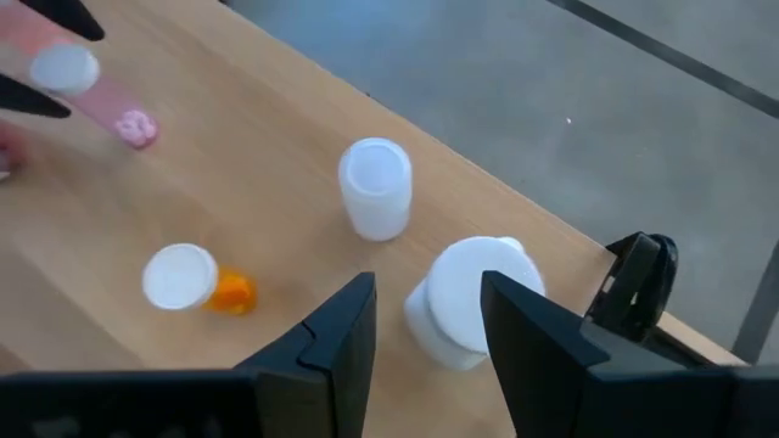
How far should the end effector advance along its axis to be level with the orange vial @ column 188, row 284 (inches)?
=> 1.5 in.
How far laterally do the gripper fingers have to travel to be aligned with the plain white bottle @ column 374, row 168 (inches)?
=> 0.8 in to the left.
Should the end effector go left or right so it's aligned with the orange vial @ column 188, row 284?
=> Left.
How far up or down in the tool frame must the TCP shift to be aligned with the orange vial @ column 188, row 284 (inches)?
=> 0.8 in down.
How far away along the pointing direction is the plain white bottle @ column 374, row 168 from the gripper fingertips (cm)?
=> 7.0 cm.
